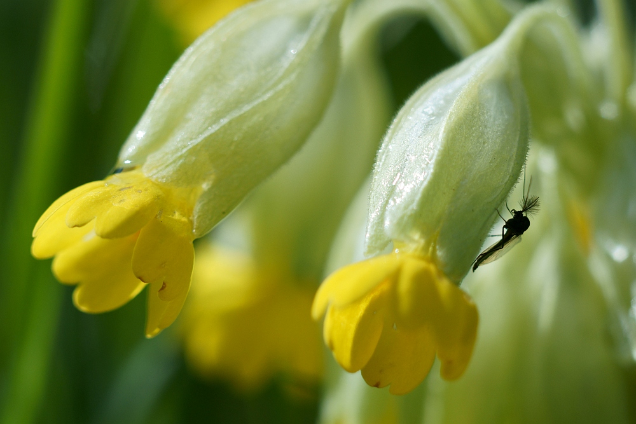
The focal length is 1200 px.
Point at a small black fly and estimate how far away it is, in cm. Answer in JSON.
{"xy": [511, 229], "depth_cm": 6.8}
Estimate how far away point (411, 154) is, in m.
0.067
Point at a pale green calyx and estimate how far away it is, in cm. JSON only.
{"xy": [450, 161], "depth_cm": 6.6}
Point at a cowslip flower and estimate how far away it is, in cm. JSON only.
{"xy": [429, 224], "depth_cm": 6.5}
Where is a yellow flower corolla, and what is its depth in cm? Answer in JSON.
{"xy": [121, 244], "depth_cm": 7.0}
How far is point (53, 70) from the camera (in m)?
0.086
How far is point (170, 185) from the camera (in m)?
0.069
